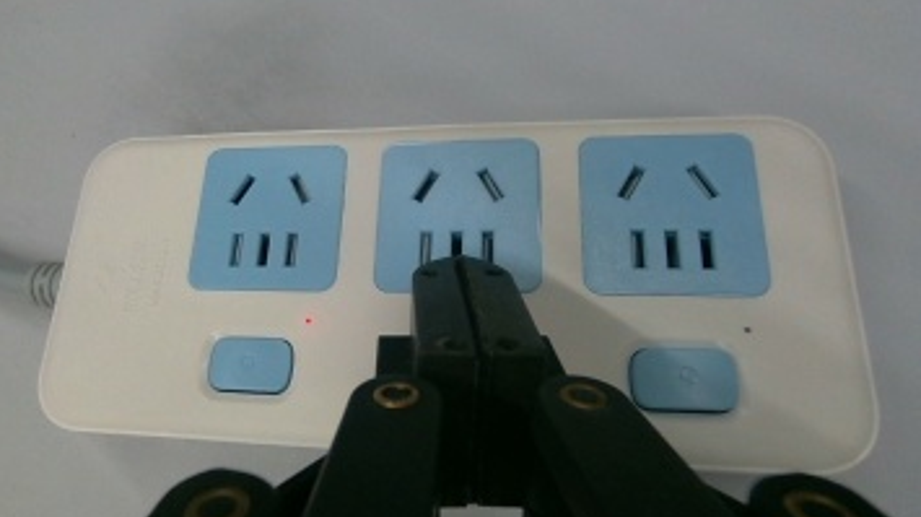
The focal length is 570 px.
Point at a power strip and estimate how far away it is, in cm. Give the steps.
Pixel: (660, 227)
Opposite edges: (62, 278), (853, 296)
Size in the image = √((853 - 62)² + (296 - 278)²) = 791 px
Real size ≈ 16.2 cm
Depth = focal length · real size / size in the image = 570 · 16.2 / 791 = 11.7 cm
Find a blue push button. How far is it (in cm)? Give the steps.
Pixel: (683, 380)
Opposite edges: (631, 380), (738, 380)
Size in the image = 738 - 631 = 107 px
Real size ≈ 1.8 cm
Depth = focal length · real size / size in the image = 570 · 1.8 / 107 = 9.6 cm
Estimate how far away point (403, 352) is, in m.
0.089
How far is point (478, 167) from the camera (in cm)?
12.0
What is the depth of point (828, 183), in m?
0.108
